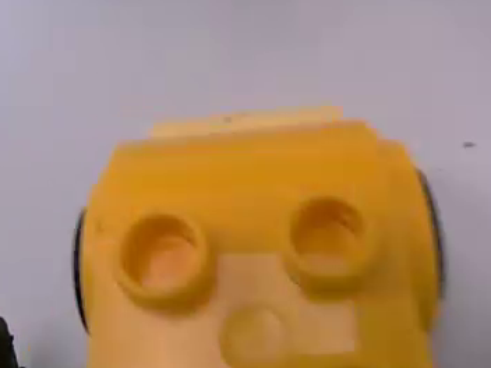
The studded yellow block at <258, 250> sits 3.4 cm from the gripper's fingertips.
